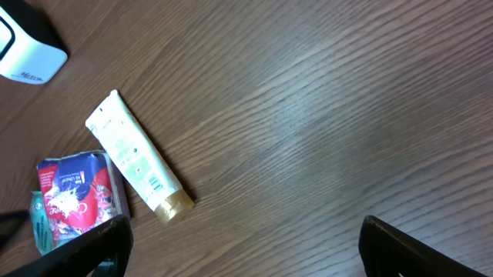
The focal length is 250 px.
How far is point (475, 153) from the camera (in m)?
0.243
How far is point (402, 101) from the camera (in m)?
0.259
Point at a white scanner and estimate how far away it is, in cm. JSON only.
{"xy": [33, 55], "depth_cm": 37.0}
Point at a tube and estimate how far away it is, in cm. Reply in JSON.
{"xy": [112, 123], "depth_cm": 36.6}
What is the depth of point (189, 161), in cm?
35.2
